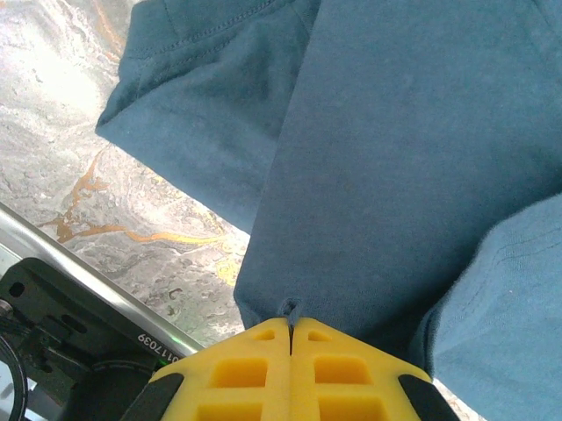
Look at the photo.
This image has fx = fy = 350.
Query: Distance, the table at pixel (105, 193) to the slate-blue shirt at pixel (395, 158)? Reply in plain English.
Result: From the table at pixel (105, 193) to the slate-blue shirt at pixel (395, 158) it is 6 in.
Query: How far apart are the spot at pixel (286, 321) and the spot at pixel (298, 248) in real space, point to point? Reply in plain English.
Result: Measured point to point, the spot at pixel (286, 321) and the spot at pixel (298, 248) are 2 in apart.
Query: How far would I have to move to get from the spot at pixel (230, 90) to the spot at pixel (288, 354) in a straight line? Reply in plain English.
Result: The direct distance between the spot at pixel (230, 90) and the spot at pixel (288, 354) works out to 4 in.
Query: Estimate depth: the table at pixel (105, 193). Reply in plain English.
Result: Relative to the camera, the table at pixel (105, 193) sits at a depth of 7 in.
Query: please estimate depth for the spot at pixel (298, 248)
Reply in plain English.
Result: The spot at pixel (298, 248) is at a depth of 5 in.
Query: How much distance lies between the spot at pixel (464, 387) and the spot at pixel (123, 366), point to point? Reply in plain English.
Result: Going straight from the spot at pixel (464, 387) to the spot at pixel (123, 366) covers 7 in.
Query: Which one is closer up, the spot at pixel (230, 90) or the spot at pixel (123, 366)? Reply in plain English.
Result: Weighing the spot at pixel (230, 90) against the spot at pixel (123, 366) for camera distance, the nearer is the spot at pixel (230, 90).
